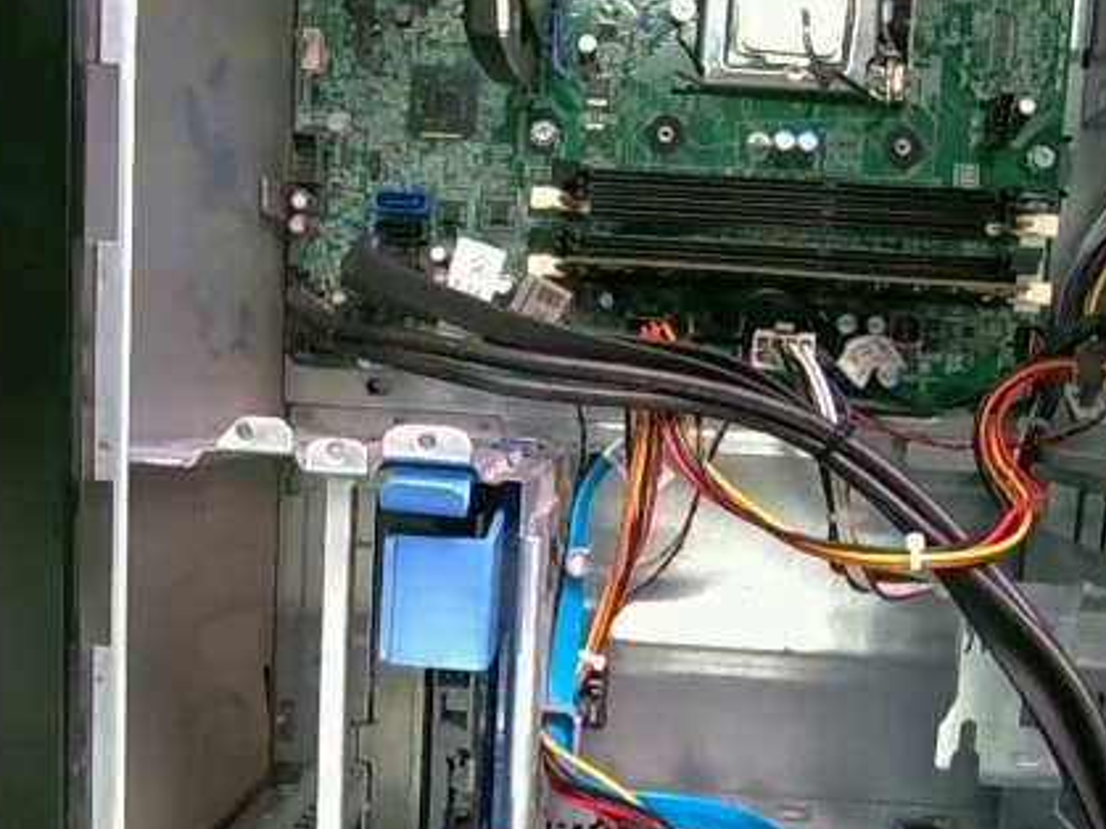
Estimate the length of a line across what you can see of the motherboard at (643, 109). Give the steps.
Physical size ≈ 24.4 cm
Edge pixels: (296, 93), (1063, 129)
Size in the image = sqrt((1063 - 296)^2 + (129 - 93)^2) = 768 px
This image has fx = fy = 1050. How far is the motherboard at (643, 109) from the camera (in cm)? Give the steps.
Depth = focal length * physical size / size in the image = 1050 * 24.4 / 768 = 33.4 cm
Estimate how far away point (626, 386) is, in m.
0.272
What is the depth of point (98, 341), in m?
0.193
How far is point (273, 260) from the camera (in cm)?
33.4
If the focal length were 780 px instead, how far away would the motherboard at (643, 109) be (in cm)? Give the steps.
Depth = focal length * physical size / size in the image = 780 * 24.4 / 768 = 24.8 cm
